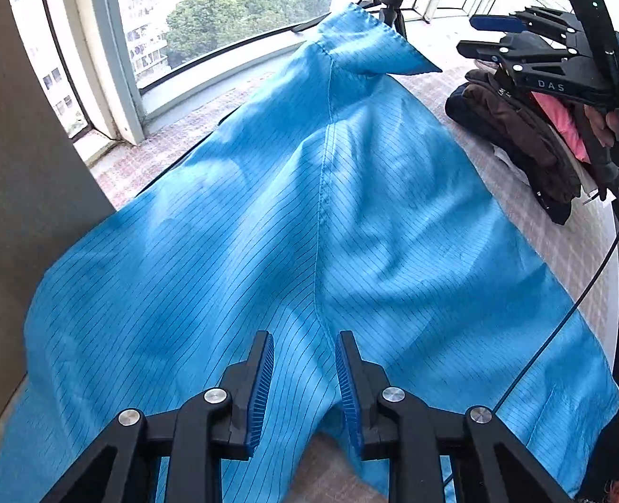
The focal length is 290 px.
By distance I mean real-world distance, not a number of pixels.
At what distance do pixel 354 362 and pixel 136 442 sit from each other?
0.230ft

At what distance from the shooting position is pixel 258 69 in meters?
0.364

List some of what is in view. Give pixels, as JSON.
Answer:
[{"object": "bright blue garment", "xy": [261, 225]}]

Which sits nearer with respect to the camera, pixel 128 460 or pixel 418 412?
pixel 128 460

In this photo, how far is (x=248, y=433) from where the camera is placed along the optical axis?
0.204ft

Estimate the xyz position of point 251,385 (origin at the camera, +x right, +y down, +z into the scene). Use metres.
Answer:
(-0.017, 0.040, 0.079)

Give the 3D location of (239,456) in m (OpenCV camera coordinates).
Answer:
(-0.018, 0.052, 0.059)

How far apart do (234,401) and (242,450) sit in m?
0.015

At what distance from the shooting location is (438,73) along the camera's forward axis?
0.470 metres

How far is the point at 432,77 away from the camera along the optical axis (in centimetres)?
45.7

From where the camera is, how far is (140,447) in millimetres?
50

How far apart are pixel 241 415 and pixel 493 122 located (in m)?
0.447

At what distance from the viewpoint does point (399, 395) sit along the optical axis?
0.070 m

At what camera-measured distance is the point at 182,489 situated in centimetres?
3.9

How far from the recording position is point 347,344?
3.90 inches

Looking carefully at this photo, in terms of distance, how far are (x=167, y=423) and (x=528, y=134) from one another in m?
0.470
